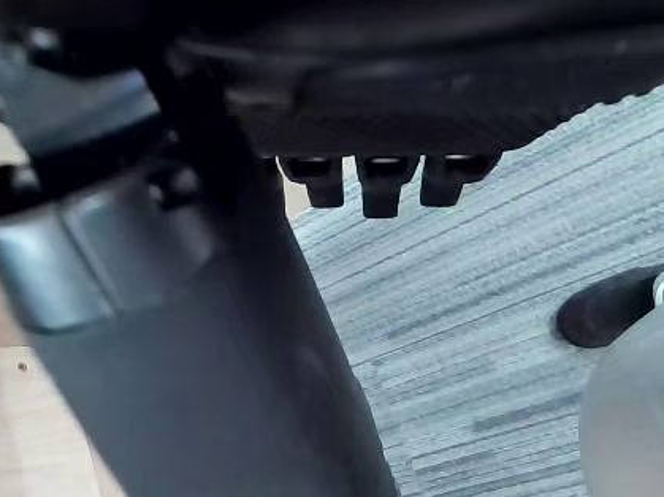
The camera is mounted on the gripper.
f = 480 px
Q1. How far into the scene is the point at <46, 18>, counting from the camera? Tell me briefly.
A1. About 46 millimeters.

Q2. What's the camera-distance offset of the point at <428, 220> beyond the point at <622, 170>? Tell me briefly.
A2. My estimate is 87 millimeters.

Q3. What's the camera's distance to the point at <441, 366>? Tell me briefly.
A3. About 604 millimeters.

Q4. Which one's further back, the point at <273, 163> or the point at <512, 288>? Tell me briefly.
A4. Farther: the point at <512, 288>

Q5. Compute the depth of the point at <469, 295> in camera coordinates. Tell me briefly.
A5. About 601 millimeters.

